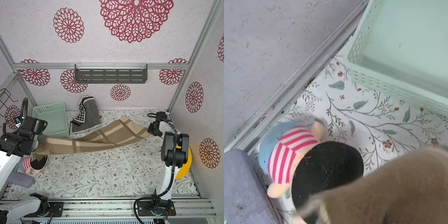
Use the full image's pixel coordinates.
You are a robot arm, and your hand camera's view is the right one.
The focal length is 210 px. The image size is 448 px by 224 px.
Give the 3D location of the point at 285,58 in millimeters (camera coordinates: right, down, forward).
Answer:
(-101, -106, 469)

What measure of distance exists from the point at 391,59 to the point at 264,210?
34.5cm

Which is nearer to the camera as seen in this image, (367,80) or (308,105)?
(367,80)

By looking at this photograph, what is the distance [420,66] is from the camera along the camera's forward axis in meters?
0.434

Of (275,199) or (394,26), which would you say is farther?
(394,26)

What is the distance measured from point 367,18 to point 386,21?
10.4cm

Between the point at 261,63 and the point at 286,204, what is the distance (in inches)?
9.44

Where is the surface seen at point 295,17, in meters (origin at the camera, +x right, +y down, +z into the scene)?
(-0.074, -0.169, 0.419)

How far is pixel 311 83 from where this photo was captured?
0.464 m

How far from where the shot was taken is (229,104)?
0.430 metres

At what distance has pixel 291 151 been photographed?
13.49 inches

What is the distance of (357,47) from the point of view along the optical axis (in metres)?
0.405

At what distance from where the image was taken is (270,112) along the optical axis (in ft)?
1.554

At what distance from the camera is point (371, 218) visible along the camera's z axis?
0.260ft

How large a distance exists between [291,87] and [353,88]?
0.146 meters

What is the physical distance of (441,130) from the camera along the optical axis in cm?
38.6

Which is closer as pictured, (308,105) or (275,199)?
(275,199)
